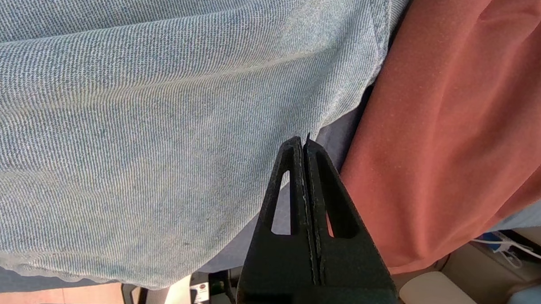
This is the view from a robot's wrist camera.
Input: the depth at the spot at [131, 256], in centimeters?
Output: Approx. 17.3 cm.
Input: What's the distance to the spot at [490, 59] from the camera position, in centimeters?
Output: Approx. 19.3 cm.
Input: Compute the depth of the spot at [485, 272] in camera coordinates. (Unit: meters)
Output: Approx. 1.199 m.
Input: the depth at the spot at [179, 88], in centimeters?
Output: Approx. 14.8 cm.
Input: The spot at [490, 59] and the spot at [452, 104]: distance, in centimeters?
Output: Approx. 3.8 cm.
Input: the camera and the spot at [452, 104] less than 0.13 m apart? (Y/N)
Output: N.
